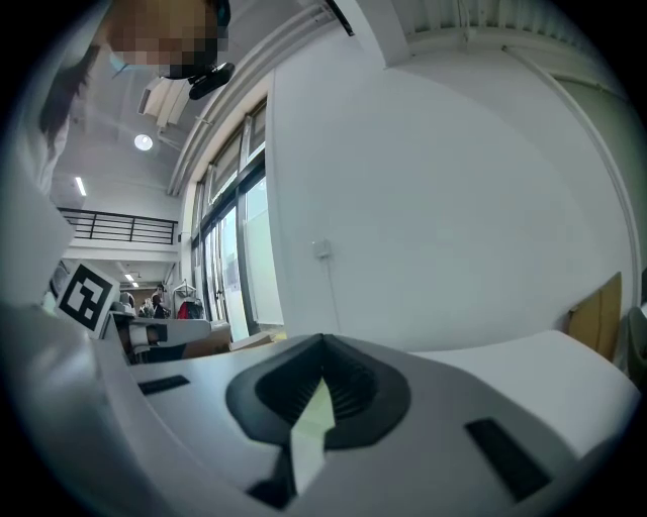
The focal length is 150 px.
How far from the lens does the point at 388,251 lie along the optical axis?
2.023 ft

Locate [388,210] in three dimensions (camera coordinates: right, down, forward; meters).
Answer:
(0.273, -0.208, 0.621)

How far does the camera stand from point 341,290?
2.377ft

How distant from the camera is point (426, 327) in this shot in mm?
511

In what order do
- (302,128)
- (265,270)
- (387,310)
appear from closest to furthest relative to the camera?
(387,310), (302,128), (265,270)

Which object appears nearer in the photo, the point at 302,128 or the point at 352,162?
the point at 352,162

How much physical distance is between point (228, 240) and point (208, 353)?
1.801 meters

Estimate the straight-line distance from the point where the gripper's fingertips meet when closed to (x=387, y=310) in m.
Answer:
0.590

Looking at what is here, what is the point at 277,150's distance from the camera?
1.073m

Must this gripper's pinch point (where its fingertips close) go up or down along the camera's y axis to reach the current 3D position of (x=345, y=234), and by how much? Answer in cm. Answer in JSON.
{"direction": "up", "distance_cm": 16.5}

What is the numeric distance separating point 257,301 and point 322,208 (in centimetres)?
140.0

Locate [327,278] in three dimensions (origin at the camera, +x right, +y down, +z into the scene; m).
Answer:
(0.002, 0.106, 0.771)

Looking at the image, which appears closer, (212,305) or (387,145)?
(387,145)

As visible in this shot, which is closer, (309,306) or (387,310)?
(387,310)

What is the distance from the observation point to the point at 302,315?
0.841 metres

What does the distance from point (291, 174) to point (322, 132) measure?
0.353 m

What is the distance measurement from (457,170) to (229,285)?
2616mm

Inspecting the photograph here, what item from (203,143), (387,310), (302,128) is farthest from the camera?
(203,143)

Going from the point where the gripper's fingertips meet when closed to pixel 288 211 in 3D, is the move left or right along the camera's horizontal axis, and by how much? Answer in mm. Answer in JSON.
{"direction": "left", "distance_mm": 239}

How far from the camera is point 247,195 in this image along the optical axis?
1.938 metres

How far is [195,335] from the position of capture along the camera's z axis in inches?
5.86

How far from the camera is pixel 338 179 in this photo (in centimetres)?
76.1

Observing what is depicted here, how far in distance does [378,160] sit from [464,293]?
70.1 cm

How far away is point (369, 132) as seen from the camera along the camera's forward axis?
67.0cm

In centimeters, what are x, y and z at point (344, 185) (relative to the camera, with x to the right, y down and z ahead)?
(9.2, -37.8, 74.0)

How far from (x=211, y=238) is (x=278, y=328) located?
2.277 meters

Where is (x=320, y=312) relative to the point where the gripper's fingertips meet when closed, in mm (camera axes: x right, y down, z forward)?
(-23, 240, 671)
